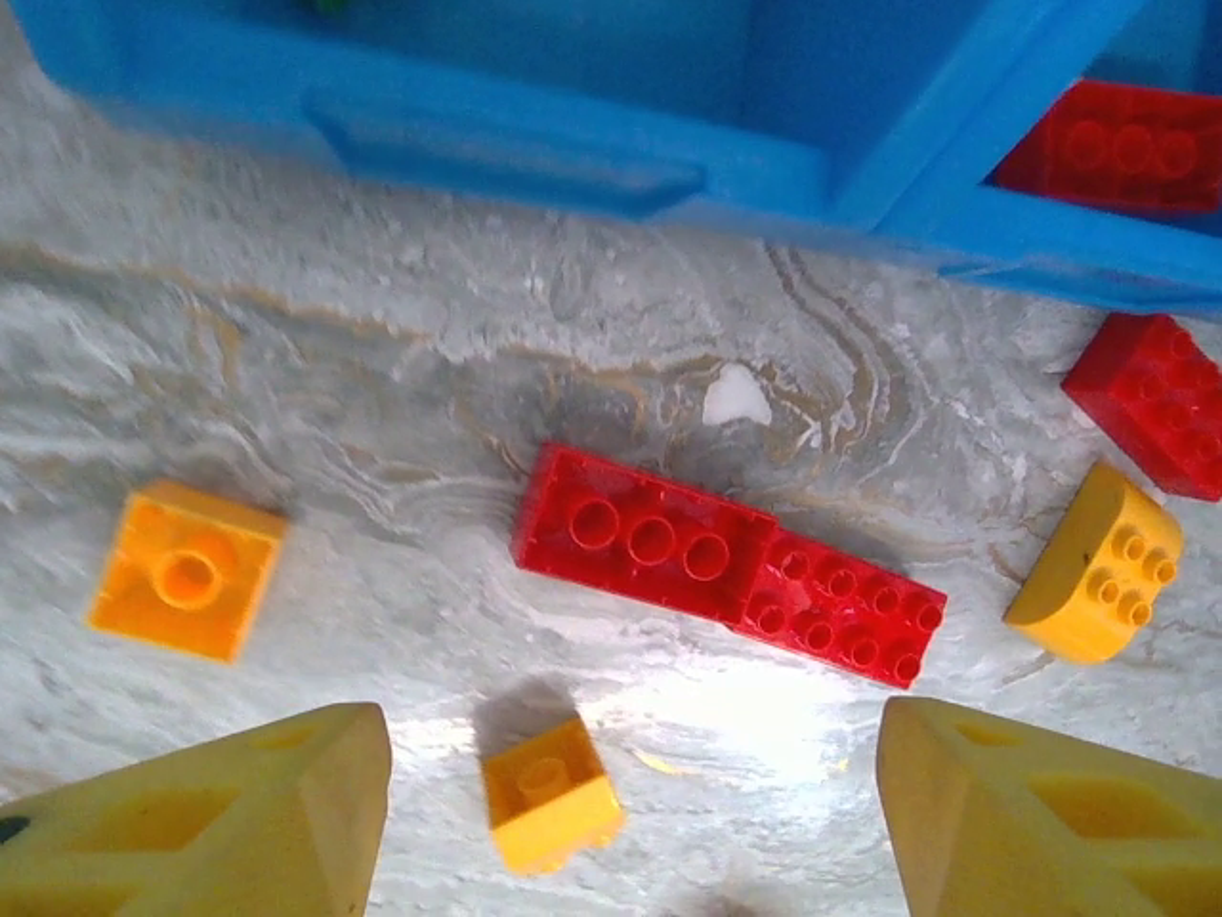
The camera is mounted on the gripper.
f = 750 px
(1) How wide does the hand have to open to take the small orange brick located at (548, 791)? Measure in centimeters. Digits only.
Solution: 3.2
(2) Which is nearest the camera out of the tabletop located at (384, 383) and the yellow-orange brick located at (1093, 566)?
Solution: tabletop
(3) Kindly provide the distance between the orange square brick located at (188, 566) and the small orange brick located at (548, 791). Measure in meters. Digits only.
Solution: 0.102
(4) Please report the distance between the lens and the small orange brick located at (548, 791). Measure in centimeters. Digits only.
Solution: 19.0
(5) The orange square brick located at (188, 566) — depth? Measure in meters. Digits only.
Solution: 0.168
